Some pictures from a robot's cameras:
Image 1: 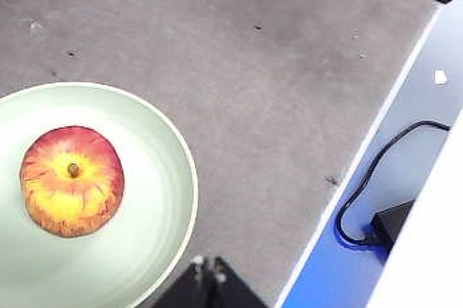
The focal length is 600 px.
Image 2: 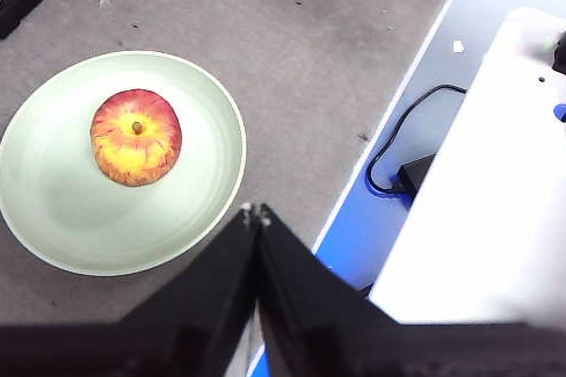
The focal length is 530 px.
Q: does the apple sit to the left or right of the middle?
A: left
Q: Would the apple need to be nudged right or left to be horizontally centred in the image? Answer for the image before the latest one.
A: right
